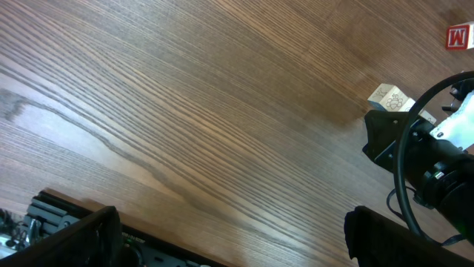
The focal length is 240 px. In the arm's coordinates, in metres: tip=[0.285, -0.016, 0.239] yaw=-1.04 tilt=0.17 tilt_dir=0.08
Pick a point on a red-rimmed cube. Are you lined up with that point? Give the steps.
Red-rimmed cube: pixel (460, 40)
Spot straight below the gripper: (222, 105)
Offset right in the picture ~ 0.313 m
Offset up in the picture ~ 0.090 m
Picture right, in the arm's axes = (cos(yaw), sin(yaw)) = (cos(-1.04), sin(-1.04)) = (0.506, -0.862)
Picture up, in the arm's axes = (-sin(yaw), cos(yaw)) = (0.862, 0.506)
Move = offset right * picture right + offset up * picture up = 0.313 * (0.506, -0.862) + 0.090 * (0.862, 0.506) = (0.236, -0.224) m
New position = tip + move = (0.285, -0.016) + (0.236, -0.224) = (0.521, -0.240) m
Length of the move = sqrt(0.236**2 + (-0.224)**2) = 0.325 m
Lined up (within 0.02 m)? 0.325 >= 0.02, so no
